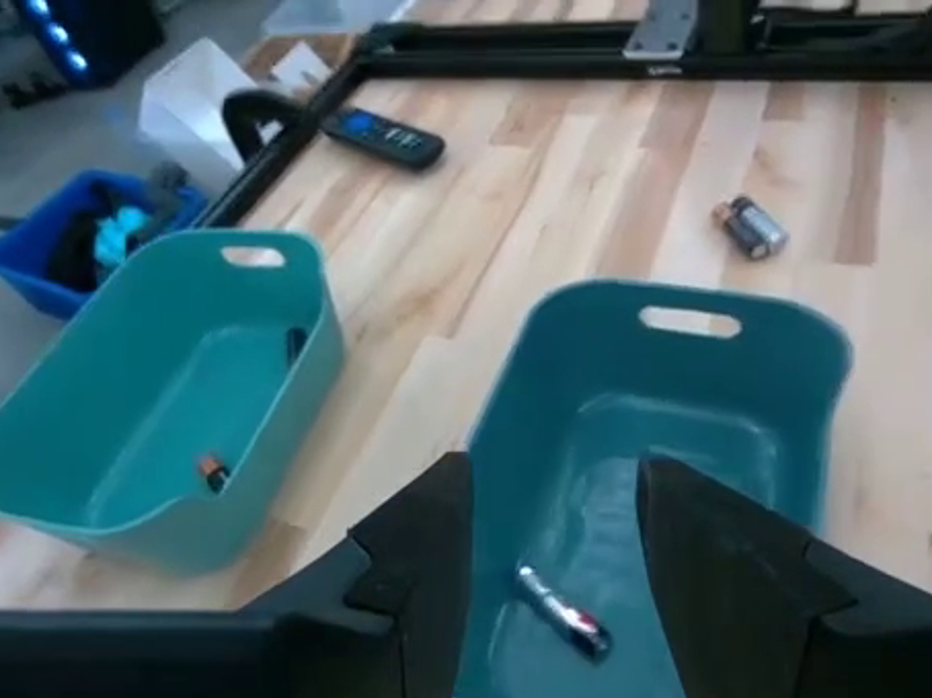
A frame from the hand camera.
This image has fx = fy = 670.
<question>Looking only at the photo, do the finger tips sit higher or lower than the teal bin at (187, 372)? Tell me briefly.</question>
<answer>The finger tips are lower in the photo.</answer>
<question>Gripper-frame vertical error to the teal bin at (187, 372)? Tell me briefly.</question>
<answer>The gripper should go 0.100 m down.</answer>
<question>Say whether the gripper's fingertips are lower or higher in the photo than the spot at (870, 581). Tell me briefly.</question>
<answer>The gripper's fingertips are higher in the photo.</answer>
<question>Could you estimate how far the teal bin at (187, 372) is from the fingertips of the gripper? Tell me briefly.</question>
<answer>Approximately 0.418 m.</answer>
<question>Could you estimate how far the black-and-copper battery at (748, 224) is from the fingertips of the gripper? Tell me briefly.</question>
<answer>Approximately 0.379 m.</answer>
